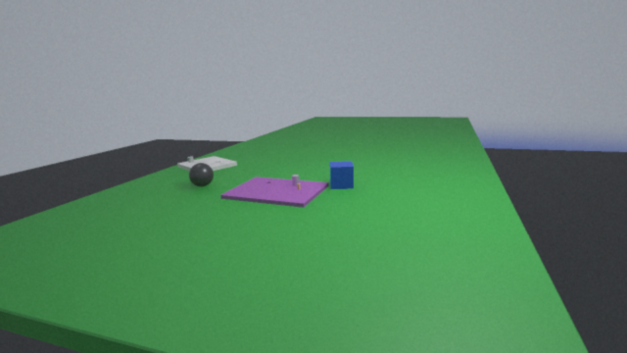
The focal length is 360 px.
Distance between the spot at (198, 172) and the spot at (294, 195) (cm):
24.4
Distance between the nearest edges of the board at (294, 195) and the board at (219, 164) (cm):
17.6
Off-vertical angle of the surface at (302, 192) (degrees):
88
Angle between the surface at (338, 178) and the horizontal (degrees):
90
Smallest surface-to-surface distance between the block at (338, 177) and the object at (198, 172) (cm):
27.5
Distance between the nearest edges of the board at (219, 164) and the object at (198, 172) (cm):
10.0
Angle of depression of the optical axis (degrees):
15
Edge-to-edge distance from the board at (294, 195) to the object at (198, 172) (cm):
7.3
